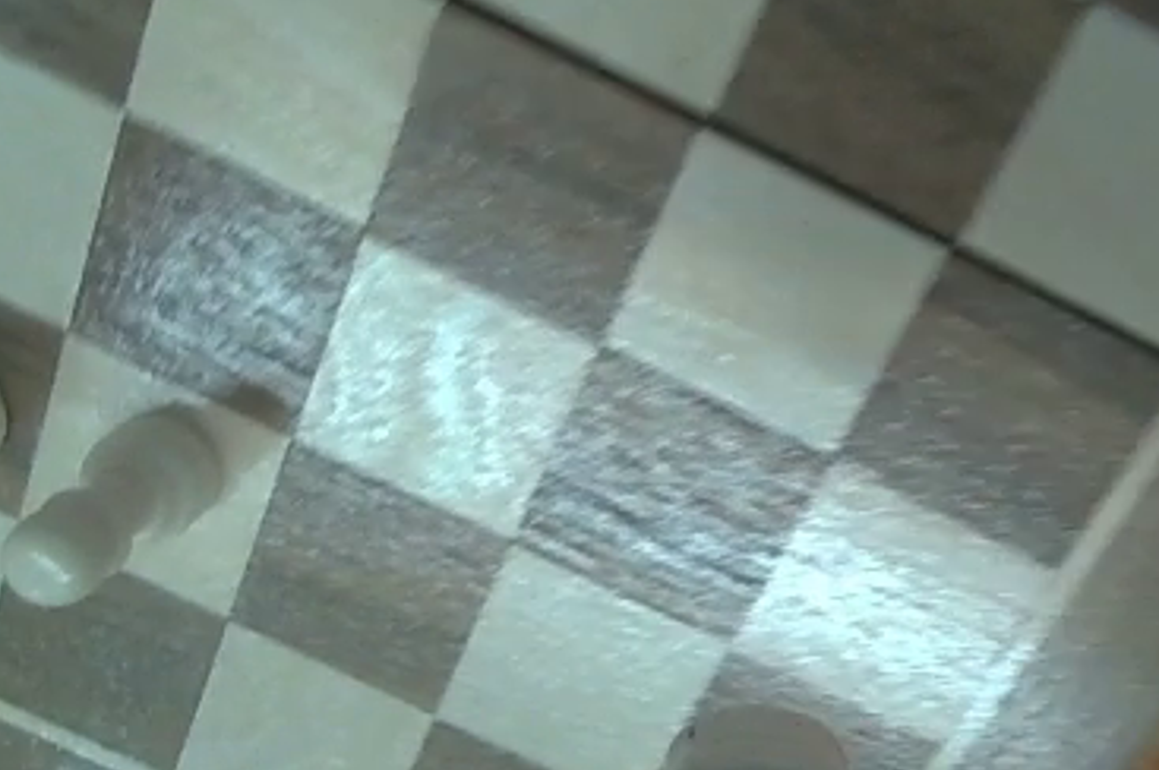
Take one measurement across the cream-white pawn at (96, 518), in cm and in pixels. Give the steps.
Physical span: about 2.9 cm
Endpoints: (11, 583), (208, 435)
Span in pixels = sqrt((208 - 11)^2 + (583 - 435)^2) = 246 px
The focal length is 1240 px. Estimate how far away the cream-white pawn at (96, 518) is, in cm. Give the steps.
Distance = focal length * physical span / span in pixels = 1240 * 2.9 / 246 = 14.6 cm
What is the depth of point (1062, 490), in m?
0.147
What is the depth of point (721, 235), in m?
0.140
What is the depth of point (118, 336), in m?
0.152
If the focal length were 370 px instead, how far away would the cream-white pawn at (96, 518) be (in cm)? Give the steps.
Distance = focal length * physical span / span in pixels = 370 * 2.9 / 246 = 4.4 cm
